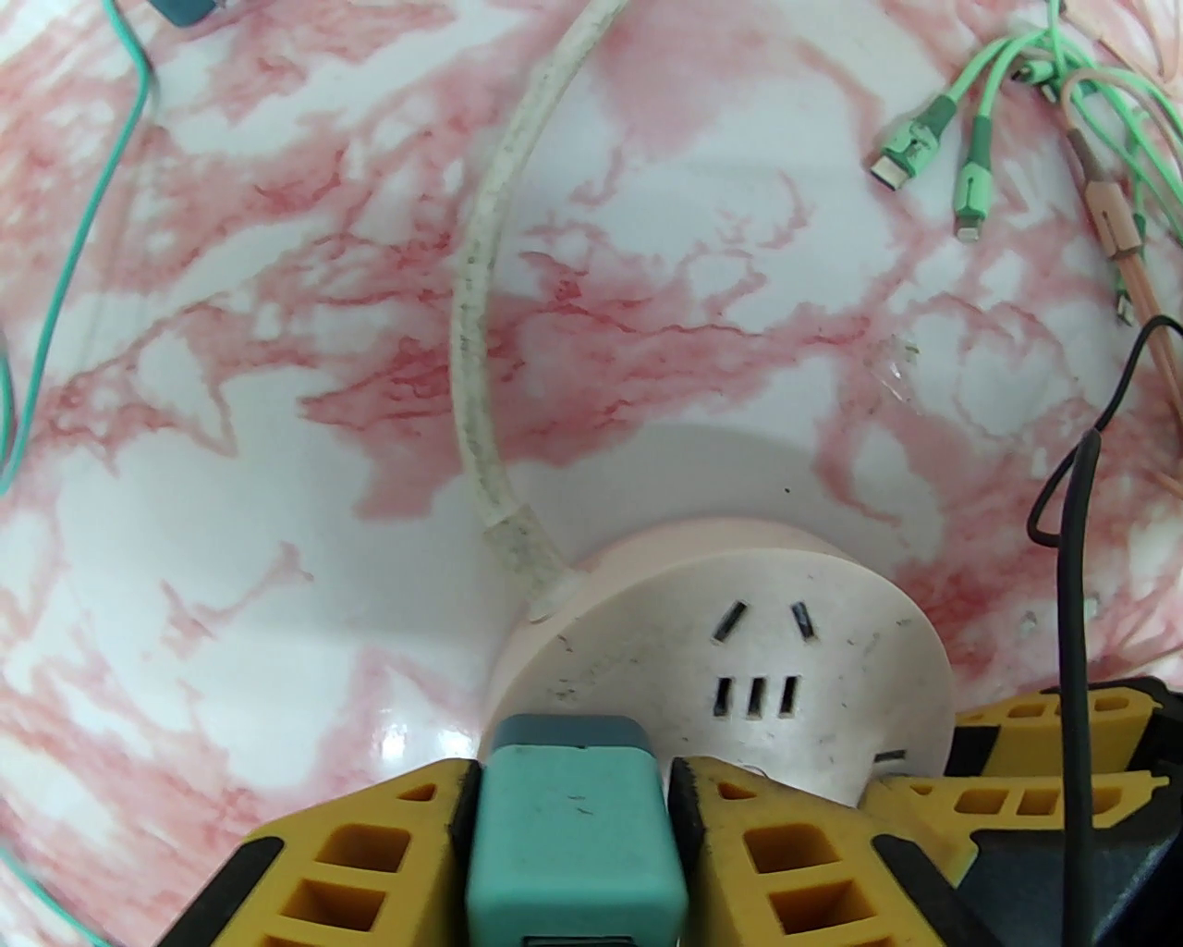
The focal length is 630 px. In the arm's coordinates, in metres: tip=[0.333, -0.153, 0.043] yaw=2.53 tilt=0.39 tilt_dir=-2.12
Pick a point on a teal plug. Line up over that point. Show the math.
Teal plug: pixel (573, 840)
Where the gripper would land: (541, 764)
Offset right in the picture ≈ 0.004 m
Offset up in the picture ≈ 0.004 m
Picture right, in the arm's axes = (cos(yaw), sin(yaw)) = (cos(2.53), sin(2.53)) = (-0.819, 0.574)
Picture up, in the arm's axes = (-sin(yaw), cos(yaw)) = (-0.574, -0.819)
Move = offset right * picture right + offset up * picture up = 0.004 * (-0.819, 0.574) + 0.004 * (-0.574, -0.819) = (-0.006, -0.001) m
Target = tip + move = (0.333, -0.153) + (-0.006, -0.001) = (0.327, -0.154) m
Distance to move = sqrt((-0.006)^2 + (-0.001)^2) = 0.006 m
Lined up before moving (within 0.02 m)? 0.006 < 0.02, so yes
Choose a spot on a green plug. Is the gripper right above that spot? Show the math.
Green plug: pixel (913, 146)
Where the gripper would land: (541, 764)
Offset right in the picture ≈ 0.084 m
Offset up in the picture ≈ 0.120 m
Picture right, in the arm's axes = (cos(yaw), sin(yaw)) = (cos(2.53), sin(2.53)) = (-0.819, 0.574)
Picture up, in the arm's axes = (-sin(yaw), cos(yaw)) = (-0.574, -0.819)
Move = offset right * picture right + offset up * picture up = 0.084 * (-0.819, 0.574) + 0.120 * (-0.574, -0.819) = (-0.138, -0.050) m
Target = tip + move = (0.333, -0.153) + (-0.138, -0.050) = (0.195, -0.203) m
Distance to move = sqrt((-0.138)^2 + (-0.050)^2) = 0.147 m
Lined up (within 0.02 m)? 0.147 >= 0.02, so no
